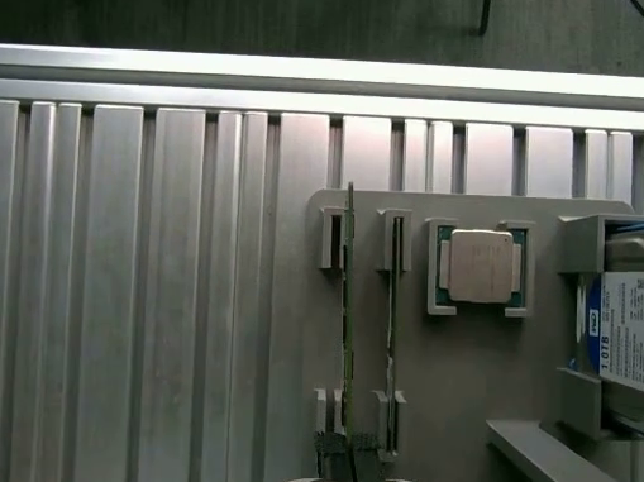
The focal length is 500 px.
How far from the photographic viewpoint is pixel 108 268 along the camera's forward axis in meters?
0.312

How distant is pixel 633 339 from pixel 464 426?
0.110 m

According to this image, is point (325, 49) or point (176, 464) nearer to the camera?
point (176, 464)

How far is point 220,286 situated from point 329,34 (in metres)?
1.029

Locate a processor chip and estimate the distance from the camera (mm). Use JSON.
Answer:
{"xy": [478, 266], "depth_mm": 297}

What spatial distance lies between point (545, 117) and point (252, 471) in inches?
11.62

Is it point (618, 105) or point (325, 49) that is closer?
point (618, 105)

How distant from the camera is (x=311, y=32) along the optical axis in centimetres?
119.7

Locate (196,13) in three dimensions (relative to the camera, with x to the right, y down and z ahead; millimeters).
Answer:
(-295, -535, 1188)

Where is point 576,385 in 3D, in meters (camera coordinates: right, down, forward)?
(0.150, 0.085, 0.289)

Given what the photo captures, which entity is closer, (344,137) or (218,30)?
(344,137)

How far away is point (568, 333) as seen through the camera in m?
0.310

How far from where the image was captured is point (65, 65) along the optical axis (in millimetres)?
321

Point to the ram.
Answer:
(351, 319)

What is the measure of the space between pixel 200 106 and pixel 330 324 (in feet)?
0.530

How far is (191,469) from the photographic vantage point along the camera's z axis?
304 mm

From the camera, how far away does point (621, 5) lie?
1247 millimetres

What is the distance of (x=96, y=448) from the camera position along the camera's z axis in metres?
0.304

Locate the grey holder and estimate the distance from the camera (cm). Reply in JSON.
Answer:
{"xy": [462, 370], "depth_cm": 30.7}

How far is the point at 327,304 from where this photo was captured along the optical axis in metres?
0.310
